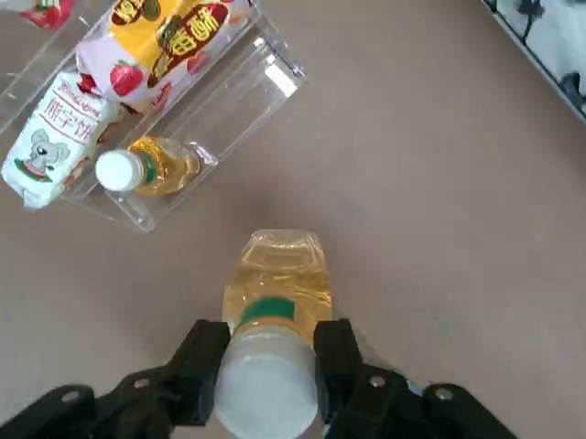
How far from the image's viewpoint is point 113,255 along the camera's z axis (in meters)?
0.53

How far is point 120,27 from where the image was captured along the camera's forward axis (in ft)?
1.00

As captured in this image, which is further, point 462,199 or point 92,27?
point 462,199

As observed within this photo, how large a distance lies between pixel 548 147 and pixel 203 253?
0.51m

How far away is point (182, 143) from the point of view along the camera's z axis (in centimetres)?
49.3

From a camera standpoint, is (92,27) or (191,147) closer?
(92,27)

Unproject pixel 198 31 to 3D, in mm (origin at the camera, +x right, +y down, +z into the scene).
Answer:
(-95, -187, 343)

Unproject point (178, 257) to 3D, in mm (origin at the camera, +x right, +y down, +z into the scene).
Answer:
(-175, 51, 524)

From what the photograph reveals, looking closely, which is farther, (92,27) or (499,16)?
(499,16)

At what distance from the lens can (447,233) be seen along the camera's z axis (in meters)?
0.51

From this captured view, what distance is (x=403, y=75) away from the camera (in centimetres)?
46.9

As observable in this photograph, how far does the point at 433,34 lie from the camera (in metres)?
0.46

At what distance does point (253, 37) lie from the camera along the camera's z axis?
1.517 feet

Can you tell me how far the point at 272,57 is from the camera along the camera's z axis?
0.47 m

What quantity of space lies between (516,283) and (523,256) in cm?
4.2

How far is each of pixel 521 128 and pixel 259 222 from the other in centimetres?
38.2

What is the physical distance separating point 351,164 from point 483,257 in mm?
236
